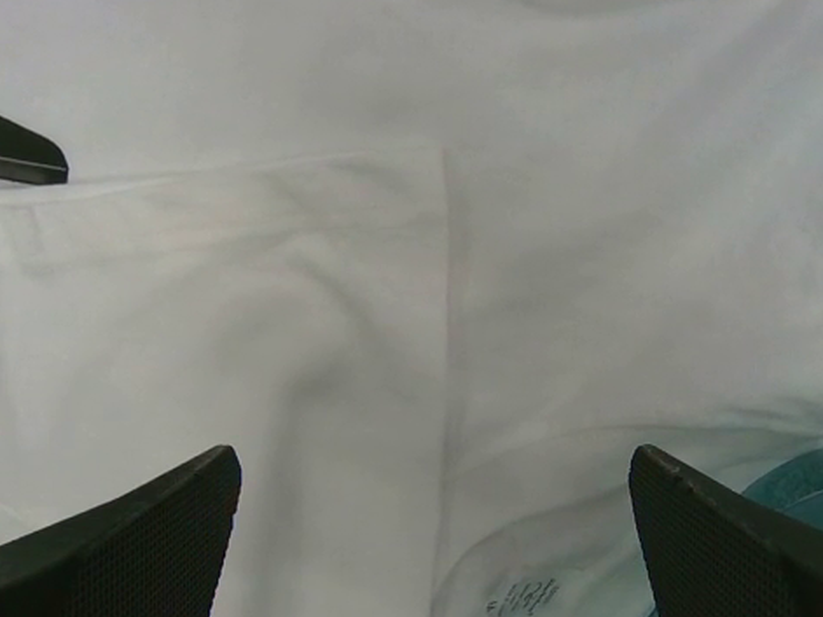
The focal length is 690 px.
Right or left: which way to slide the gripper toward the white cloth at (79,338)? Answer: From what I can see, left.
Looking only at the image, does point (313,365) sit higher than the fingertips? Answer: Yes.
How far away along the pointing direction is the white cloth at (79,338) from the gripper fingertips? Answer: 6.8 centimeters ahead.
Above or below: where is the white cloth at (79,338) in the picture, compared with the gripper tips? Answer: In the picture, the white cloth at (79,338) is above the gripper tips.
